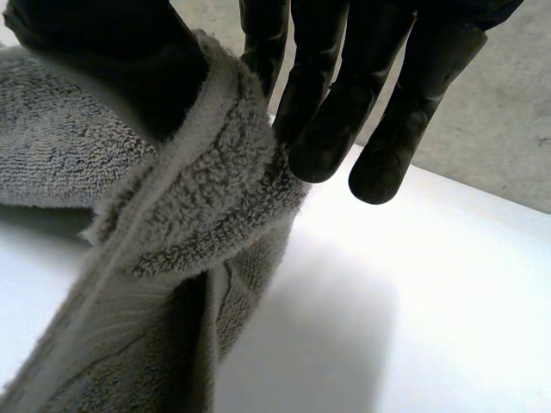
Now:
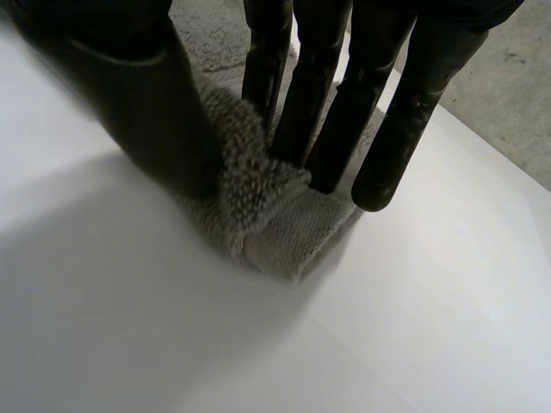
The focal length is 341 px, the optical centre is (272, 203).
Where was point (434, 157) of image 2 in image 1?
[516, 254]
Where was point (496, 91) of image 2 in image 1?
[542, 171]
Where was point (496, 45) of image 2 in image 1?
[525, 135]
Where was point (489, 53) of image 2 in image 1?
[521, 143]
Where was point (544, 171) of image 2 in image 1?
out of view
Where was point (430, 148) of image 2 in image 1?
[508, 245]
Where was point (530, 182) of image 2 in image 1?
out of view
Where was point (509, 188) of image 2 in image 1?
out of view
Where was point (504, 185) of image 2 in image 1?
out of view
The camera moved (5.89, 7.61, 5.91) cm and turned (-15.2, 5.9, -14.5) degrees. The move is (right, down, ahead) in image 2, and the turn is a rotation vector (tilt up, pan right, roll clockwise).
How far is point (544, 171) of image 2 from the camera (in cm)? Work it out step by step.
Match in image 1: out of view, so can't triangulate
Depth ≈ 52.4 cm
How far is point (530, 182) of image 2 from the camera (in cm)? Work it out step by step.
Match in image 1: out of view, so can't triangulate
Depth ≈ 51.8 cm
